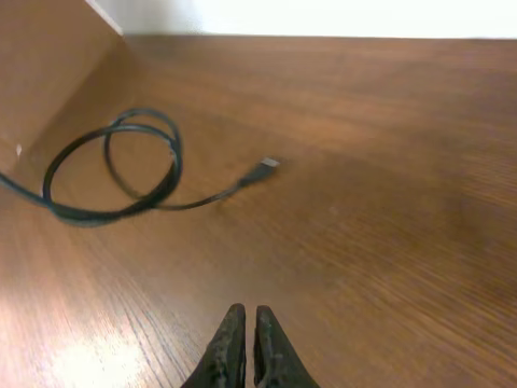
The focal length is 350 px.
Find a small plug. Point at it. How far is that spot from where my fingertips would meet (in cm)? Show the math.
Where the fingertips would meet: pixel (250, 322), depth: about 9.5 cm
Small plug: pixel (260, 172), depth: about 38.2 cm
Ahead = object depth - fingertip depth = 38.2 - 9.5 = 28.7 cm
Right of the fingertips: about 1.0 cm
Down from the fingertips: about -5.7 cm
Total distance = sqrt(ahead^2 + right^2 + down^2) = sqrt(28.7^2 + 1.0^2 + (-5.7)^2) = 29.3 cm
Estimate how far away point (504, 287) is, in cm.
21.1
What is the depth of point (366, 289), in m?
0.257
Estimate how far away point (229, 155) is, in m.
0.427
